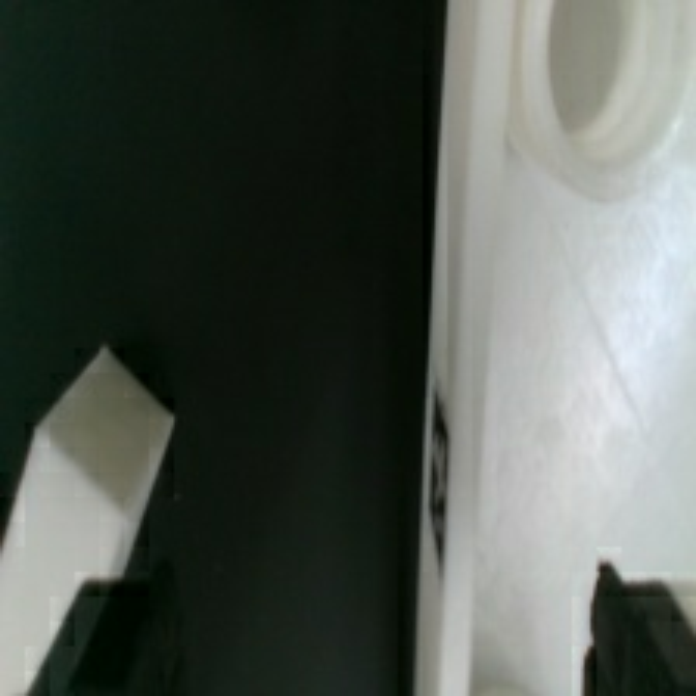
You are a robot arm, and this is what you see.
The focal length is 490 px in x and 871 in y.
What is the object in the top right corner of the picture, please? A white ring-shaped object
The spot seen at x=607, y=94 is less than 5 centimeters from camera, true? No.
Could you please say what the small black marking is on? The upright white strip
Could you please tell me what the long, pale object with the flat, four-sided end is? It looks like a white rectangular bar or block.
